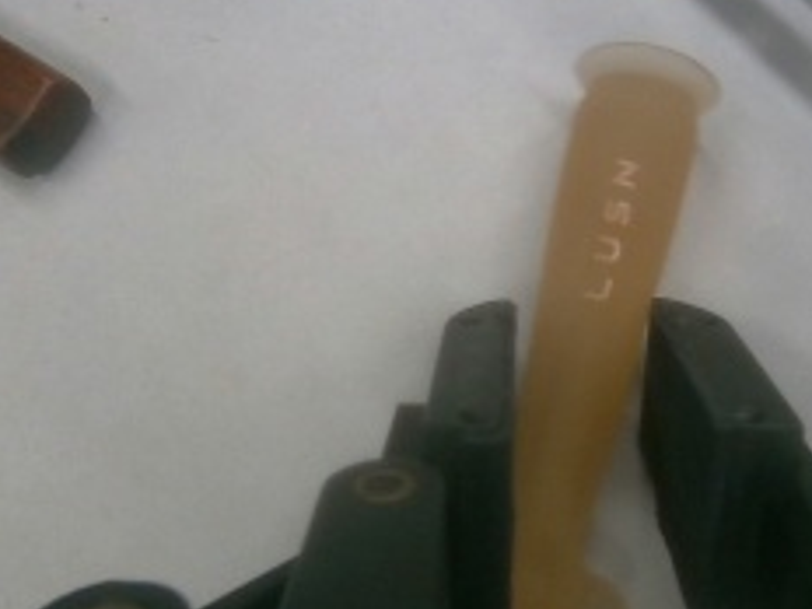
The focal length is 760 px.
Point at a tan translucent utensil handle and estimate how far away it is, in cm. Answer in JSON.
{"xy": [652, 92], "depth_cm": 9.0}
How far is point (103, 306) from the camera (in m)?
0.115
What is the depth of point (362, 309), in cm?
11.5
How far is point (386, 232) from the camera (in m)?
0.117
